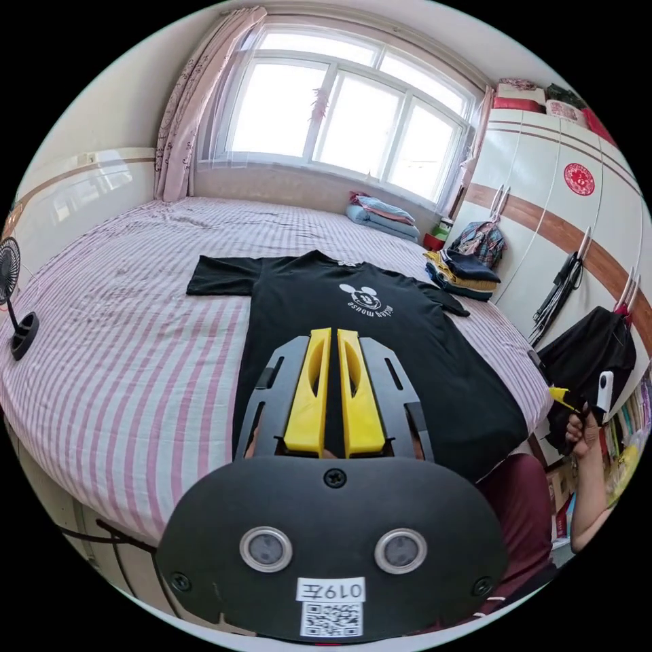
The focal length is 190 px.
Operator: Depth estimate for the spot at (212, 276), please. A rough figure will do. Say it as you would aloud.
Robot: Four hundred fifty-three millimetres.
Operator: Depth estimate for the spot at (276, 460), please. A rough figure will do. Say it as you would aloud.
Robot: Fifty millimetres.
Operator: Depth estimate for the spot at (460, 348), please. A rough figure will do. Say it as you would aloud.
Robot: Four hundred fifty millimetres.
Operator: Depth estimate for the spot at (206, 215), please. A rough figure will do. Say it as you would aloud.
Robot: Nine hundred three millimetres.
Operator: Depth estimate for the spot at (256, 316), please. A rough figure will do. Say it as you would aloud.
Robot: Three hundred sixty-two millimetres.
